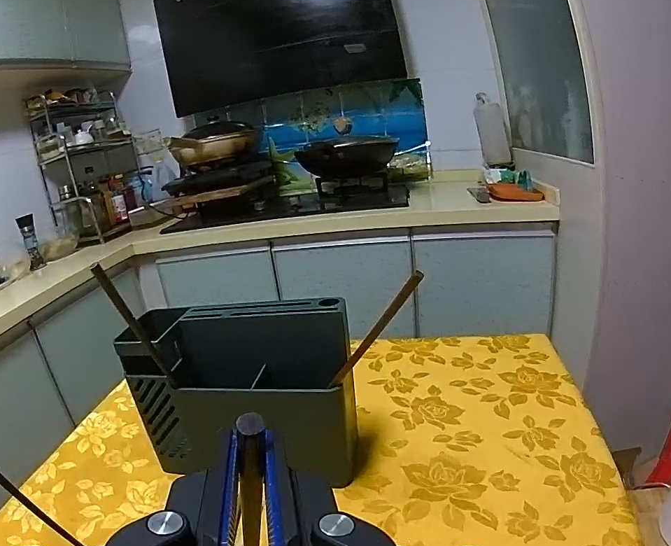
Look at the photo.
Seen from the camera, the spot at <383, 151> lies at a depth of one hundred twenty-two centimetres.
Seen from the camera, the spot at <373, 380> lies at a depth of fifty-five centimetres.
Between the spot at <203, 361> and the spot at <502, 393>, the one that lies farther from the camera is the spot at <502, 393>.
The distance from the camera to the spot at <258, 188> is one hundred thirty-nine centimetres.
From where the picture was taken, the spot at <485, 354> is about fifty-eight centimetres away.
